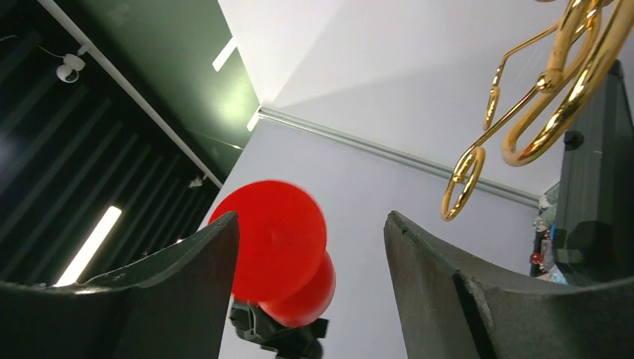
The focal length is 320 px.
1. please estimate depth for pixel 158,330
About 7.1cm
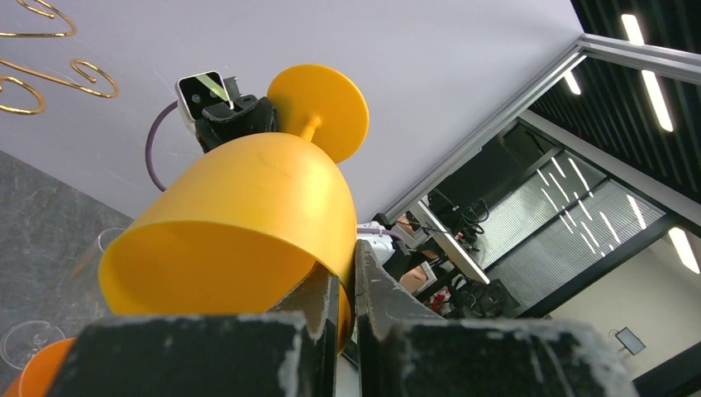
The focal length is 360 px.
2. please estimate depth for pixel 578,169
About 414.0cm
